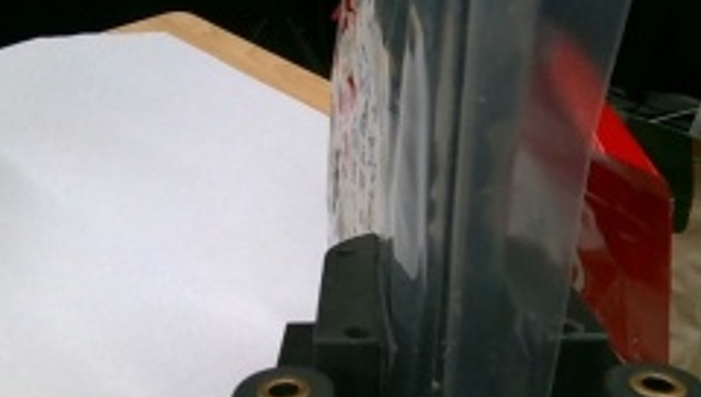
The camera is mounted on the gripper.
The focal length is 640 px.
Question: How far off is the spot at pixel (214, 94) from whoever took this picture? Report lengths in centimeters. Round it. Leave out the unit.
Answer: 60

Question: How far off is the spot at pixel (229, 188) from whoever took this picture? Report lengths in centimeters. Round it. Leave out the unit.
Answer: 49

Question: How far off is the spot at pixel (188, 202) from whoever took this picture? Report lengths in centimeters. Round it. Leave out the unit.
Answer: 47

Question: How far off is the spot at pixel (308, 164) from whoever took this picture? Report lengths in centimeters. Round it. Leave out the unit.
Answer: 51

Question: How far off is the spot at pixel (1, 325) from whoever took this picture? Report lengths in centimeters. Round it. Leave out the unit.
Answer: 37

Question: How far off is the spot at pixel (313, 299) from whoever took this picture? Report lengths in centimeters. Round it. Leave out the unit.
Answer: 40

